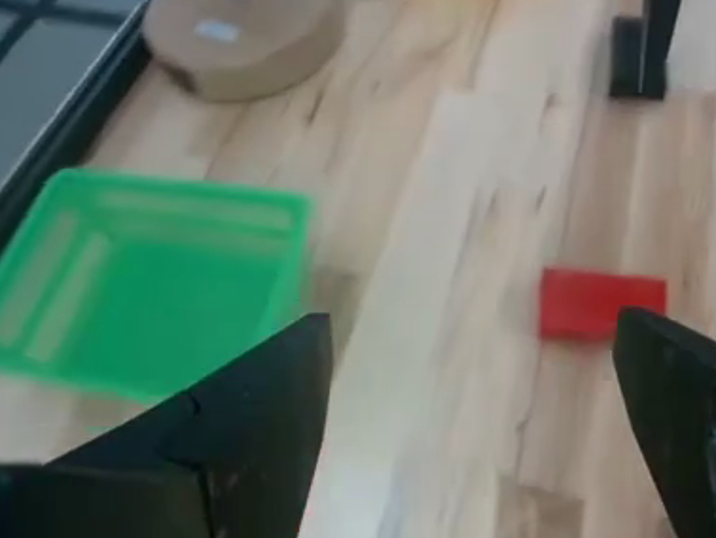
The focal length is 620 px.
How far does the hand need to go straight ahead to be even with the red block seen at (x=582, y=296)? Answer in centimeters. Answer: 18.4 cm
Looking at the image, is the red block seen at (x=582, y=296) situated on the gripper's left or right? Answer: right
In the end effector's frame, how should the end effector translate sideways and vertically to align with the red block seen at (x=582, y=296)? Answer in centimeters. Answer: 6.9 cm to the right / 8.4 cm down
